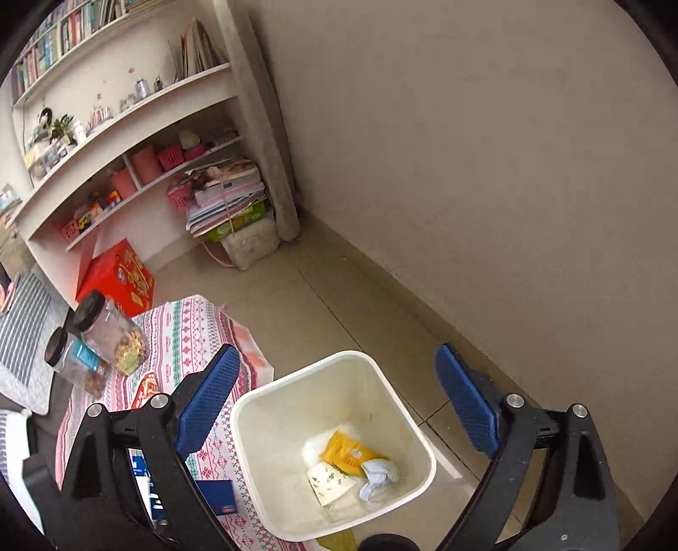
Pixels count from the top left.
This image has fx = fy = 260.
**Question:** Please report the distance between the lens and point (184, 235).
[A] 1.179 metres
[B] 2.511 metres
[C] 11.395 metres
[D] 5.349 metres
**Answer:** [A] 1.179 metres

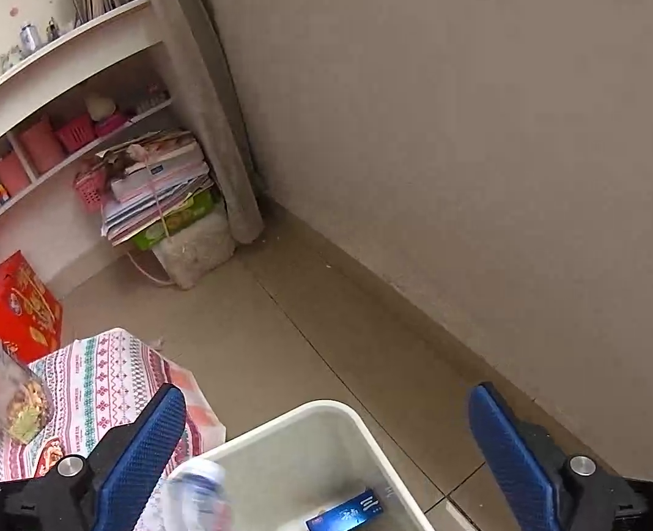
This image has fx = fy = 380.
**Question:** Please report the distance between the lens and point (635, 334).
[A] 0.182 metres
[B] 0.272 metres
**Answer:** [B] 0.272 metres

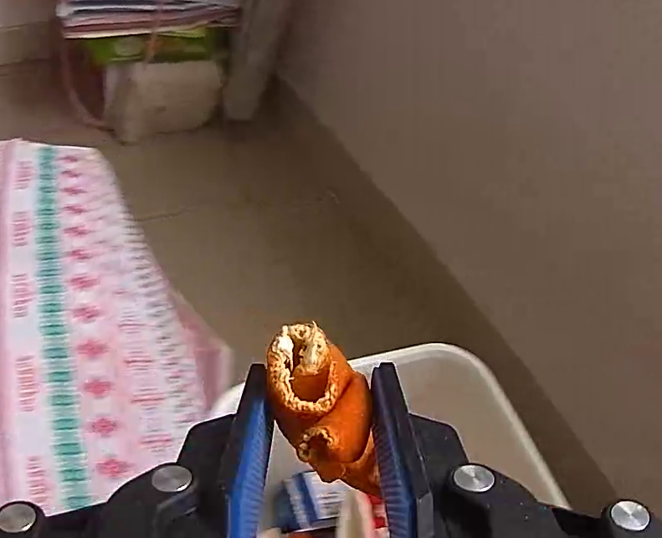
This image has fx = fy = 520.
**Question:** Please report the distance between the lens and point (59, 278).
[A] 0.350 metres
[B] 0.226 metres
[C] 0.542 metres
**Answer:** [A] 0.350 metres

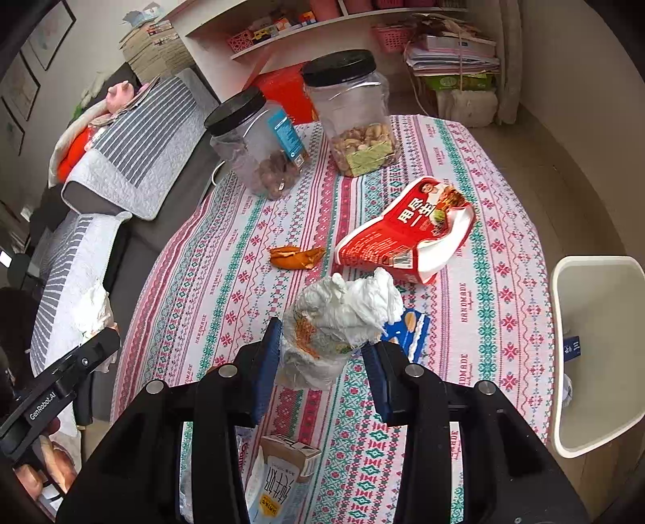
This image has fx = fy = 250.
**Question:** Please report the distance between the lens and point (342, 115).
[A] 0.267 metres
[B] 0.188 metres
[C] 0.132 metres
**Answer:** [A] 0.267 metres

